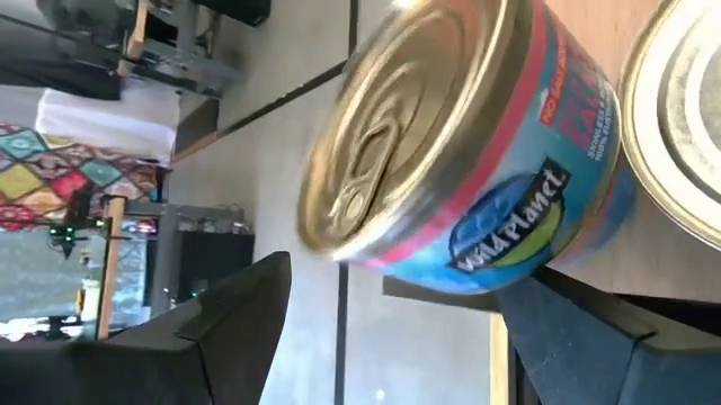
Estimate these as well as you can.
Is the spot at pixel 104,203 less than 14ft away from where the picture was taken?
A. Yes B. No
A
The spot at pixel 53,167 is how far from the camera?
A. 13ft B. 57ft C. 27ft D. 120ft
A
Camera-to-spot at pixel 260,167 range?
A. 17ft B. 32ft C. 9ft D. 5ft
C
